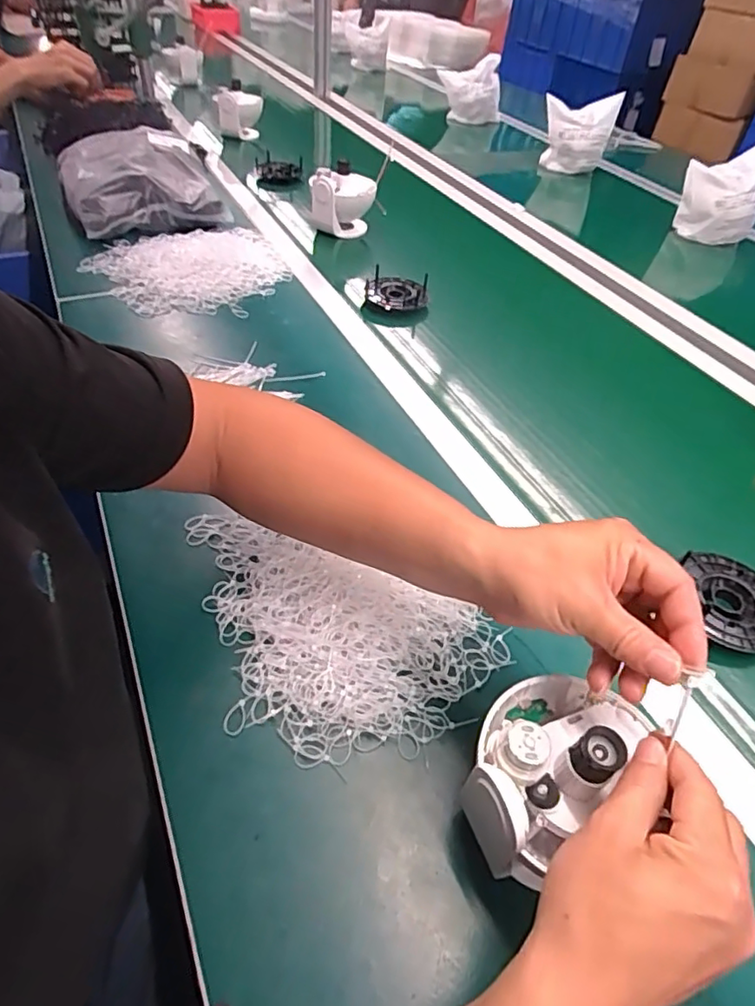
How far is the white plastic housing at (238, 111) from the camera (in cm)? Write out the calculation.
Opposite edges: (239, 90), (239, 140)
Physical span ≈ 12.0 cm
Apparent span = 140 - 90 = 50 px
Focal length ≈ 570 px
Depth = focal length * physical span / apparent span = 570 * 12.0 / 50 = 136.8 cm
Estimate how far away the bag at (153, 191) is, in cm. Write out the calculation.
Opposite edges: (61, 185), (214, 186)
Physical span ≈ 26.6 cm
Apparent span = sqrt((214 - 61)^2 + (186 - 185)^2) = 153 px
Depth = focal length * physical span / apparent span = 570 * 26.6 / 153 = 99.1 cm
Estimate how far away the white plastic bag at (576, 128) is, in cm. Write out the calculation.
Opposite edges: (545, 96), (625, 96)
Physical span ≈ 19.1 cm
Apparent span = 625 - 545 = 80 px
Depth = focal length * physical span / apparent span = 570 * 19.1 / 80 = 136.1 cm
